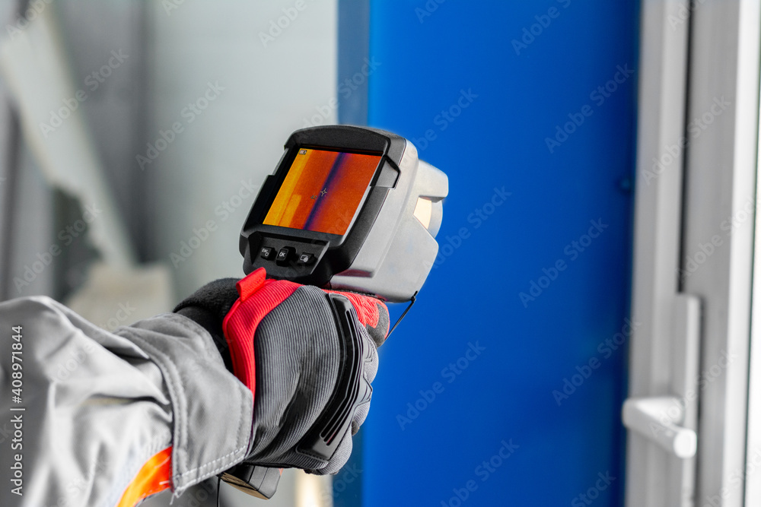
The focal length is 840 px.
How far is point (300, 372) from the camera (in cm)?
48.2
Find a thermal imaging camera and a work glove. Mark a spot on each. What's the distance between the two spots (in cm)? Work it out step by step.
Thermal imaging camera: pixel (342, 247), depth ~ 54.5 cm
Work glove: pixel (296, 363), depth ~ 48.0 cm
Difference in the image plane ~ 7.1 cm
Depth difference = 54.5 - 48.0 = 6.5 cm
Straight-line distance = sqrt(difference in the image plane**2 + depth difference**2) = sqrt(7.1**2 + 6.5**2) = 9.6 cm
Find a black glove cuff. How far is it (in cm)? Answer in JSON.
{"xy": [211, 311], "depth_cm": 49.0}
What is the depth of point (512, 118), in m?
0.807
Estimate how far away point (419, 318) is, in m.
0.792
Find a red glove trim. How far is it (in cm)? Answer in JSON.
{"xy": [251, 319], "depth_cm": 46.7}
